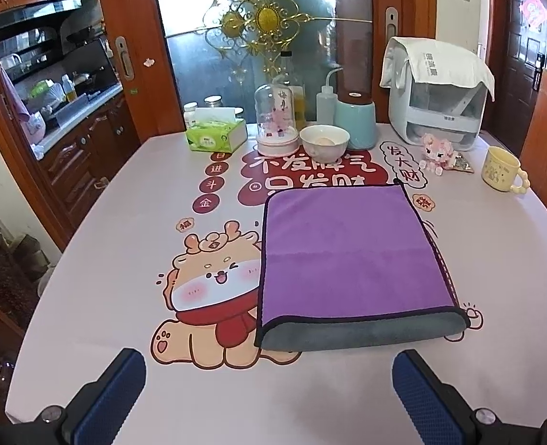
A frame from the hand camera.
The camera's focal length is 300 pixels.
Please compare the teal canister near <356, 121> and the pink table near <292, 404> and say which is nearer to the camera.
Of the pink table near <292, 404> and the teal canister near <356, 121>, the one nearer the lens is the pink table.
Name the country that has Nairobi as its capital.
Nairobi is the capital of Kenya.
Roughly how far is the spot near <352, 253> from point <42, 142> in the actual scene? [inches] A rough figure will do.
A string stretched from the spot near <352, 253> to point <42, 142> would measure 62 in.
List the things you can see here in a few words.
Table, purple cloth, tissue box, glass dome, bowl, teal canister, bottles, yellow mug, pink plush toy, white cloth
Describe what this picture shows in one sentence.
A purple cloth with a grey, rolled-looking edge lies on a pale table decorated with a cartoon animal, with various household items along the far side.
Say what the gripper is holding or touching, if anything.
The gripper isn't holding or touching anything.
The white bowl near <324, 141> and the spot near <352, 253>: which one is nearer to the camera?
Between the white bowl near <324, 141> and the spot near <352, 253>, the one that comes first in depth is the spot near <352, 253>.
